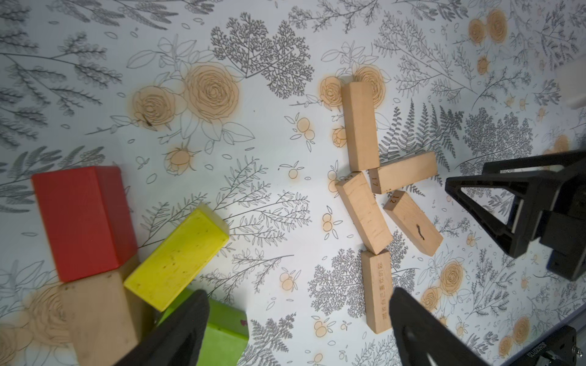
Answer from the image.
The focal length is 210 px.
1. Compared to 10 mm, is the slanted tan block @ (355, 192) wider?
yes
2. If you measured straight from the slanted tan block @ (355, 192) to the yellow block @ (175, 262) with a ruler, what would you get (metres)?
0.148 m
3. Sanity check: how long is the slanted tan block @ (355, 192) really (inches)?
3.0 in
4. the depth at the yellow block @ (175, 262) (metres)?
0.130 m
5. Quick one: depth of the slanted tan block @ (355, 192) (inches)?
7.4 in
